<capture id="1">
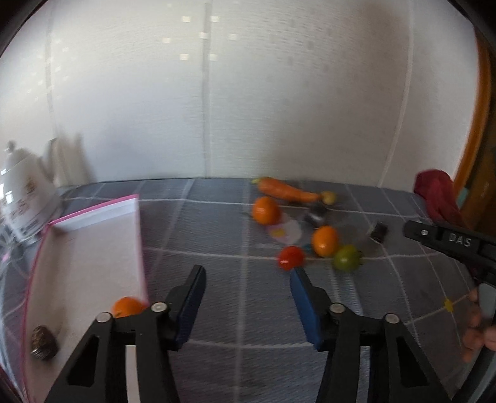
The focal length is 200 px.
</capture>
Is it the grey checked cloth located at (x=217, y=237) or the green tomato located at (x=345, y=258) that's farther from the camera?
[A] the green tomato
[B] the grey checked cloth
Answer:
B
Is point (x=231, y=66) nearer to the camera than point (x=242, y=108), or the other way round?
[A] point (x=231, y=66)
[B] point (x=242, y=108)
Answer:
A
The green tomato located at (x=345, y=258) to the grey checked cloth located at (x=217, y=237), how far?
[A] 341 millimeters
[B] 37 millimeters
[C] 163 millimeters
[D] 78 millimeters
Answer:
C
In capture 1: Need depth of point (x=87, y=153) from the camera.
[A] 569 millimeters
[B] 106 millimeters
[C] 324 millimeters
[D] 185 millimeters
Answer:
C
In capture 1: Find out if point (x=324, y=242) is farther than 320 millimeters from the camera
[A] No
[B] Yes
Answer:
A
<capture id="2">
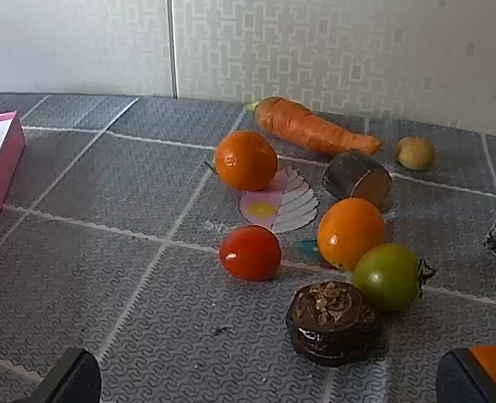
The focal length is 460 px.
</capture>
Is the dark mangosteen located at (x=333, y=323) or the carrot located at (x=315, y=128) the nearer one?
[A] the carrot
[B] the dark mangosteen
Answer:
B
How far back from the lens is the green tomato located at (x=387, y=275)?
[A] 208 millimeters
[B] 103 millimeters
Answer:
A
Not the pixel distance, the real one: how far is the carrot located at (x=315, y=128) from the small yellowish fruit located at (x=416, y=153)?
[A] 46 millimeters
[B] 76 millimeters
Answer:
B
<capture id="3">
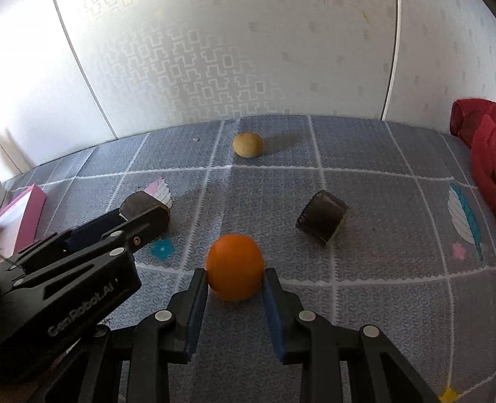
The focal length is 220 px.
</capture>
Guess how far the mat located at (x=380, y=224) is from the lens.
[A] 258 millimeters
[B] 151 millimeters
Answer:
B
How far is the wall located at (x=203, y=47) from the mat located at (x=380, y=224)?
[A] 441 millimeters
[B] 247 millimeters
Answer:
B
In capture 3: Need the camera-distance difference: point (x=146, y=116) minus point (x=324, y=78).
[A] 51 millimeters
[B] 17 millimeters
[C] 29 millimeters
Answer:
A
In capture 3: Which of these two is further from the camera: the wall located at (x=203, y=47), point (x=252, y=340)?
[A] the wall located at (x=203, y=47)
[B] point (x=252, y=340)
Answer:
A
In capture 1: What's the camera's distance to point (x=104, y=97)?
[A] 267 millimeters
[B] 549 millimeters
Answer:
A
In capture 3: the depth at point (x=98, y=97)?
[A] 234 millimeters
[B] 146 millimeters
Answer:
A
